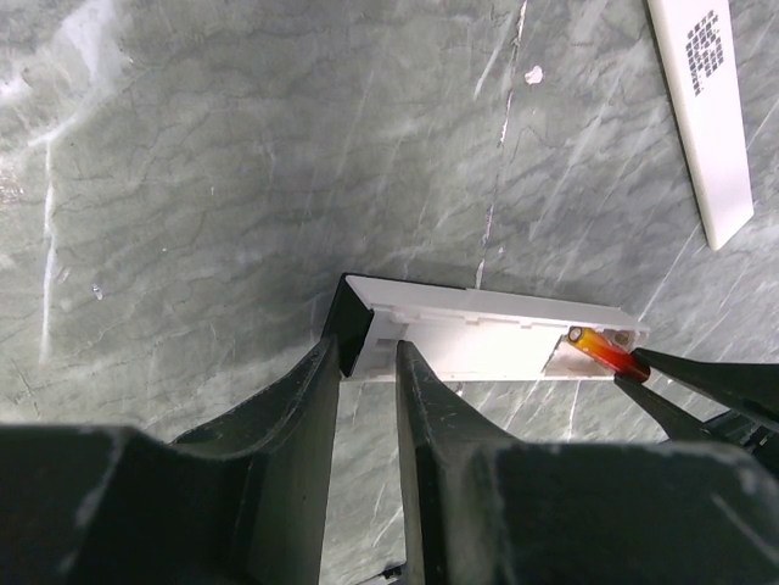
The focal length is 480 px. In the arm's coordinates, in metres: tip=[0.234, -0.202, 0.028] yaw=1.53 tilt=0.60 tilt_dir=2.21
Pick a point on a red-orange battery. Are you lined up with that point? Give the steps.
Red-orange battery: pixel (582, 338)
Where the gripper would land if lowered vertically: (368, 352)
Error right in the image: about 0.092 m
Error up in the image: about -0.020 m (as if seen from straight overhead; perspective puts the point's pixel above the landing spot)
Image right, in the arm's axes = (cos(yaw), sin(yaw)) = (cos(1.53), sin(1.53)) = (0.041, 0.999)
Image up, in the arm's axes = (-sin(yaw), cos(yaw)) = (-0.999, 0.041)
Move = error right * image right + error up * image up = 0.092 * (0.041, 0.999) + (-0.020) * (-0.999, 0.041) = (0.024, 0.091) m
New position = tip + move = (0.234, -0.202) + (0.024, 0.091) = (0.258, -0.111) m
Distance to move = sqrt(0.024^2 + 0.091^2) = 0.094 m
Lined up (within 0.02 m)? 0.094 >= 0.02, so no
